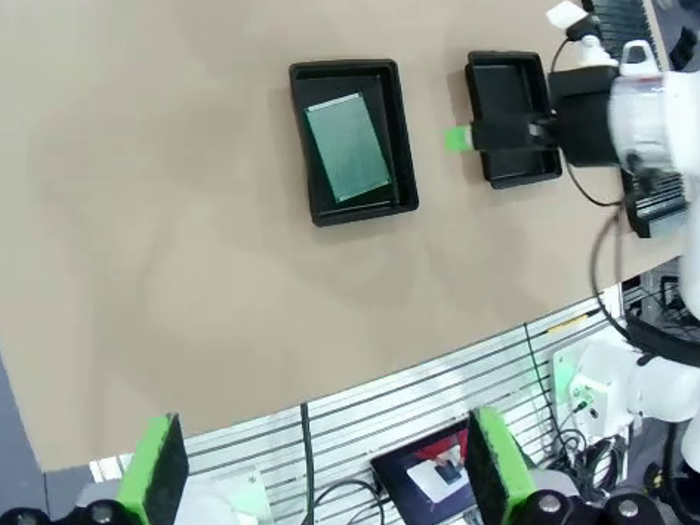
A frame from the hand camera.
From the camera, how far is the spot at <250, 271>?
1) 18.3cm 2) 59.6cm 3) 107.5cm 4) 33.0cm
2
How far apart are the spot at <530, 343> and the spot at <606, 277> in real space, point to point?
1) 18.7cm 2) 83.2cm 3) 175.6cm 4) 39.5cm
1
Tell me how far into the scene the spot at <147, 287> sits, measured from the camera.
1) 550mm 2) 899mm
1
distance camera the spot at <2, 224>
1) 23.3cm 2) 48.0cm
2
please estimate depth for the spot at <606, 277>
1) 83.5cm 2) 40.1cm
1
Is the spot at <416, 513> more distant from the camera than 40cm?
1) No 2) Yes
2
